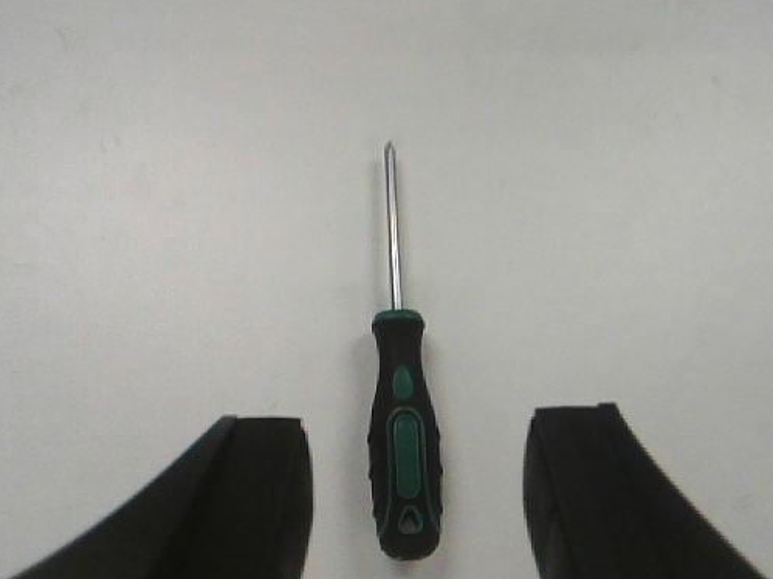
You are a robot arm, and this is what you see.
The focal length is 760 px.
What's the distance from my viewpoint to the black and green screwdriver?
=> about 32.5 centimetres
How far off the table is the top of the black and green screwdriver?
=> about 3.8 centimetres
